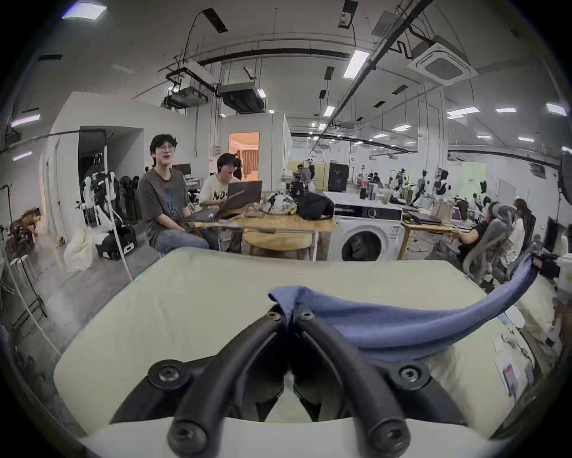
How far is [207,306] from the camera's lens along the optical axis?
55.3cm

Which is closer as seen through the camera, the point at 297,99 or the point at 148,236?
the point at 148,236

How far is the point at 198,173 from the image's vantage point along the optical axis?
200.18 inches

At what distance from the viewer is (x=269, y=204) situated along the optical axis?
1.18 meters

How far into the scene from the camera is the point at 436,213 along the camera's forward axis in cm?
121.3

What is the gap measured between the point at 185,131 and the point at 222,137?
4.600ft

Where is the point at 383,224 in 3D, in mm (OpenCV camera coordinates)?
(747, -36, 1173)

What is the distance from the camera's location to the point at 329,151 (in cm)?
729.3

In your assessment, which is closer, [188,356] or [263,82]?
[188,356]

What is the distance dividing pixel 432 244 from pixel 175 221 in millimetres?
4059

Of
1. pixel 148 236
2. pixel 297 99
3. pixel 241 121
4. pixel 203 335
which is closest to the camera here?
pixel 203 335

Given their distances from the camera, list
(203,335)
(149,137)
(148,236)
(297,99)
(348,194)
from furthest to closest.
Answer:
(297,99), (149,137), (348,194), (148,236), (203,335)

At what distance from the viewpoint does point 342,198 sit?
4.393ft

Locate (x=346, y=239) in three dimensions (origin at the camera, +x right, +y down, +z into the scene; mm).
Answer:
(459, 79, 1245)

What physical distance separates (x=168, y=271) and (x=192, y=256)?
190 millimetres

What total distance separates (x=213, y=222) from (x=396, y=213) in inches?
52.40

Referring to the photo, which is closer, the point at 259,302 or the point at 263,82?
the point at 259,302

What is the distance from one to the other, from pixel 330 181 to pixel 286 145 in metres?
2.53

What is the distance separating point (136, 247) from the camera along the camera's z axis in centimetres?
201.7

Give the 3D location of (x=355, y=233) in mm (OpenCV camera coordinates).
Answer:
(523, 28, 1219)

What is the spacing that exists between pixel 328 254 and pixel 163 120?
216.67 inches

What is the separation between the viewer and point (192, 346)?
38.0 cm

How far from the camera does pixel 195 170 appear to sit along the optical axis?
5012mm
